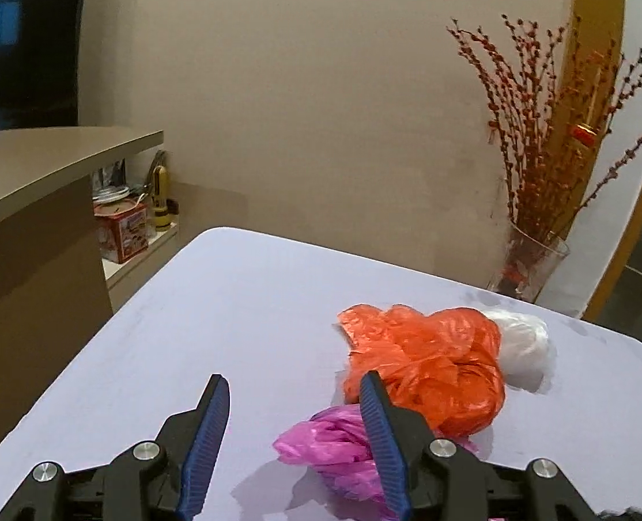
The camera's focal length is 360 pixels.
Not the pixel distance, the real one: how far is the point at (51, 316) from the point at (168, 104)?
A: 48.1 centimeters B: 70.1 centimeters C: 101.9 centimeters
B

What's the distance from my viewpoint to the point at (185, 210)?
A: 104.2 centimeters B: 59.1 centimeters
A

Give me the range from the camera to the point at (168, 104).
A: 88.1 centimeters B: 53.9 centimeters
A

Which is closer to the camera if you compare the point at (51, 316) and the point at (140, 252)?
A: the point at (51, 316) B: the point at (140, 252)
A

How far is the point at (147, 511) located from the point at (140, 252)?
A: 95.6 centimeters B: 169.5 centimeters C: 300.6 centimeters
A

